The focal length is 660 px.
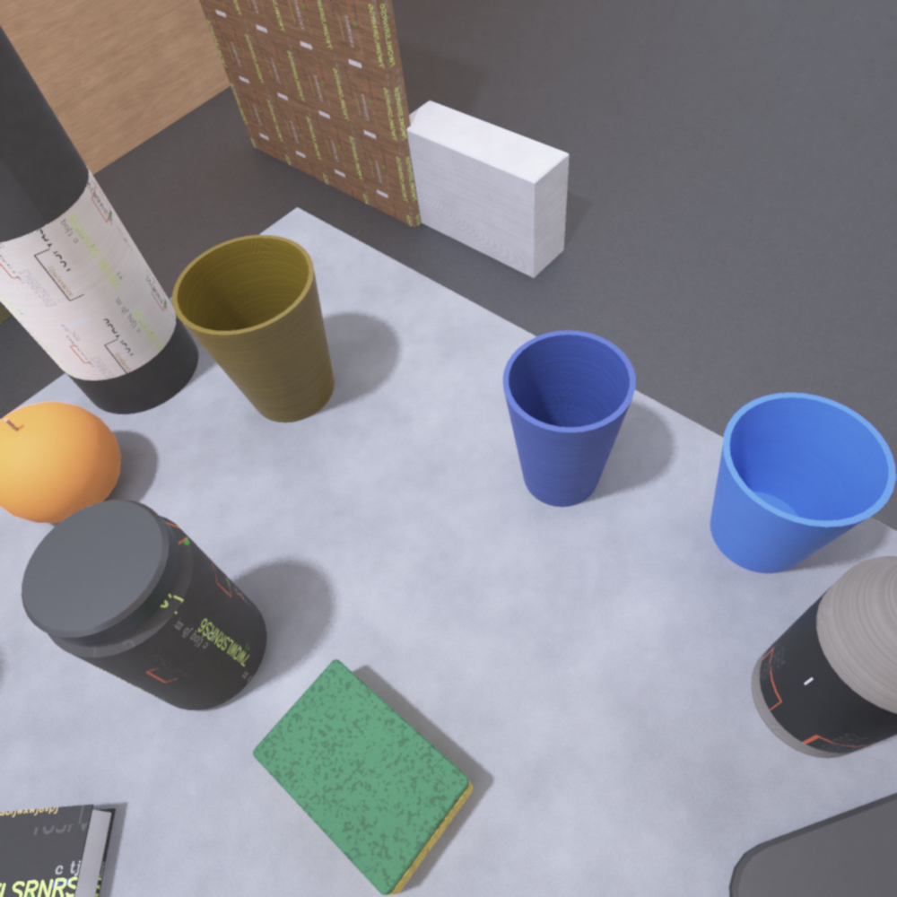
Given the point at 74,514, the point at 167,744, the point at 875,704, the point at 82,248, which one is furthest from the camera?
the point at 82,248

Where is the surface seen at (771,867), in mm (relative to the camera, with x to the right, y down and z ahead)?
(142, 185, 289)

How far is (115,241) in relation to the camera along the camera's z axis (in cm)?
40.6

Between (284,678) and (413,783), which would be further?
(284,678)

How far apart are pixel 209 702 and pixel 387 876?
129 millimetres

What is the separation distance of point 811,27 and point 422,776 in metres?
3.09

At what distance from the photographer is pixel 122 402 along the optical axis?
47.4 centimetres

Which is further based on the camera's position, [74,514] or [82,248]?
[82,248]

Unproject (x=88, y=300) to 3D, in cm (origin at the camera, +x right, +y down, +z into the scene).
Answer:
(-22.2, -9.1, 40.4)

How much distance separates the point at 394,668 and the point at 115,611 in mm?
155

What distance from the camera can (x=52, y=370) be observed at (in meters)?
1.86

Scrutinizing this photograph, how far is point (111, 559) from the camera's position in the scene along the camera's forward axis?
0.903 feet

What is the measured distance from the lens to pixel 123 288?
41.8 centimetres

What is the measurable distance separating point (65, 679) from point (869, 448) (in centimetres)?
45.3

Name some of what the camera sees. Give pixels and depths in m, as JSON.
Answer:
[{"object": "sponge", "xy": [364, 776], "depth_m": 0.308}]

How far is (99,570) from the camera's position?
27.3cm

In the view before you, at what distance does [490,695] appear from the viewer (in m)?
0.35

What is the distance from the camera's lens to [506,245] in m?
1.85
